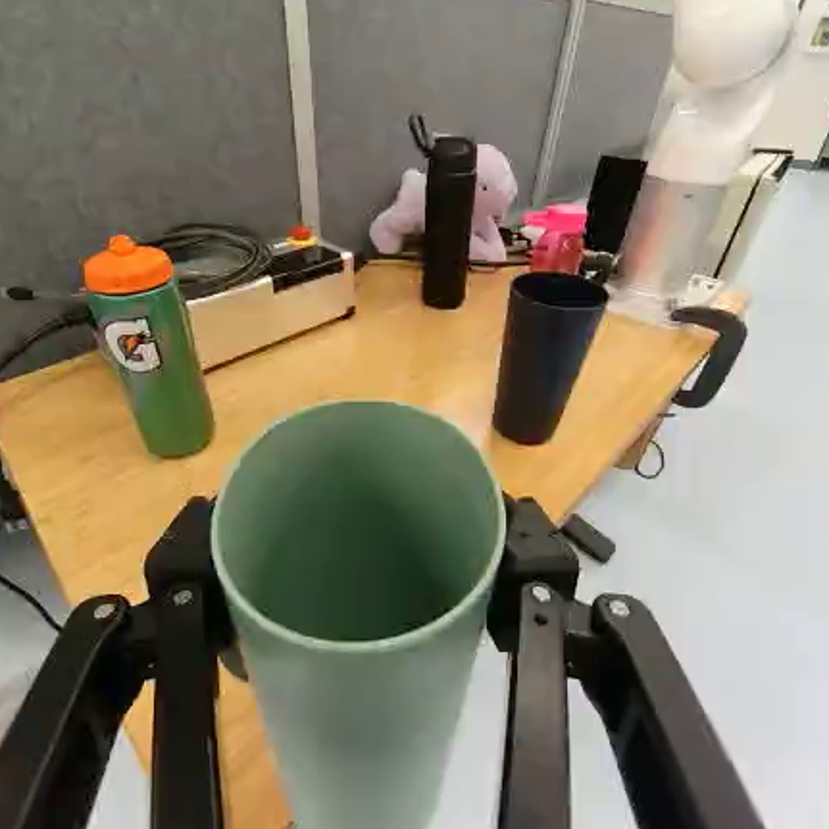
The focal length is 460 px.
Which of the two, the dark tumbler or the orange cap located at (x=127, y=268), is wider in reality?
The dark tumbler.
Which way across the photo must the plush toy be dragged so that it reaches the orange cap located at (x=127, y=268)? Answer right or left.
Left.
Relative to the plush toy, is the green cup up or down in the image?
Down.
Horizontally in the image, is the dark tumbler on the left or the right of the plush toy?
Right.
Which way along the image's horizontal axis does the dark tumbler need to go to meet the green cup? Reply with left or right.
Left.
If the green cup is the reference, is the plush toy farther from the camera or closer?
Farther.
